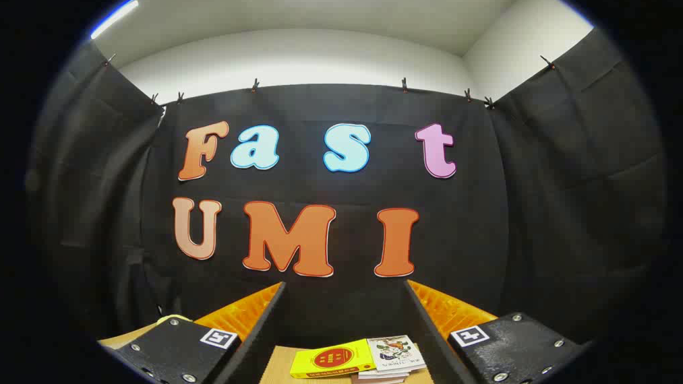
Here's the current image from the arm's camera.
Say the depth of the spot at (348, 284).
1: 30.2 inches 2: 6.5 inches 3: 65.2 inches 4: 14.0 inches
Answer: 1
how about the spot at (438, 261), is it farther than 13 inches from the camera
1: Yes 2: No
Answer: 1
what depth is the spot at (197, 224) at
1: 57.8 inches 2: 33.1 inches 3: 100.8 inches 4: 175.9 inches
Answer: 2
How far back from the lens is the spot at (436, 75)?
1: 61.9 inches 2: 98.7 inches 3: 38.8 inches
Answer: 1
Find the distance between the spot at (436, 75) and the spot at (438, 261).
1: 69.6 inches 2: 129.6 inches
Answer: 1
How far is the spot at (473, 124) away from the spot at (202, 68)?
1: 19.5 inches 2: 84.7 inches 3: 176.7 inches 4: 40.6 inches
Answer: 2
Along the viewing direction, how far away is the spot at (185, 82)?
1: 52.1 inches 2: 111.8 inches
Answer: 1
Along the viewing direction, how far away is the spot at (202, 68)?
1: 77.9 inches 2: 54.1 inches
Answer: 2
